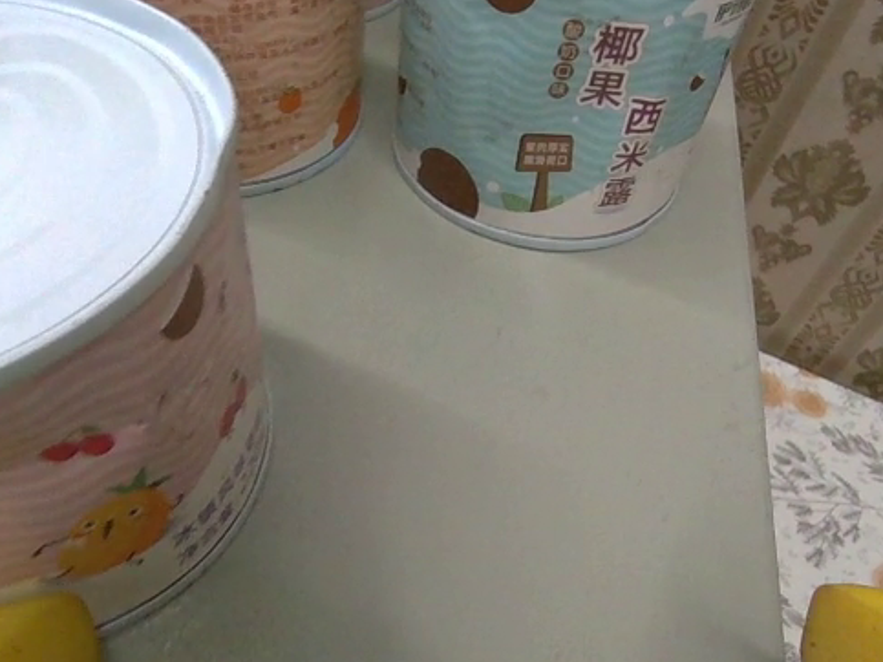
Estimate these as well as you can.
Suppose one were moved onto the camera's line of sight to the other, both keeping their distances. Which of the pale blue can @ (569, 39) or the pink-labelled can @ (61, 405) would do the blocking?
the pink-labelled can
Which is safer from a crop that removes the bottom part of the photo, the pink-labelled can @ (61, 405) or the pale blue can @ (569, 39)?
the pale blue can
Putting the pale blue can @ (569, 39) and the pink-labelled can @ (61, 405) in a lunchbox without changing their sideways order in the image, on which side does the pale blue can @ (569, 39) end up: left or right?
right
If you swept your eyes up from the bottom edge of the picture, which of the pale blue can @ (569, 39) or the pink-labelled can @ (61, 405) would you come to first?
the pink-labelled can
Which direction, right or left as seen by the camera, moves the pale blue can @ (569, 39) horizontally farther from the pink-labelled can @ (61, 405)?
right
In a camera frame with z pointing forward, is the z-offset from the pale blue can @ (569, 39) to the pink-labelled can @ (61, 405) positive or negative?
negative
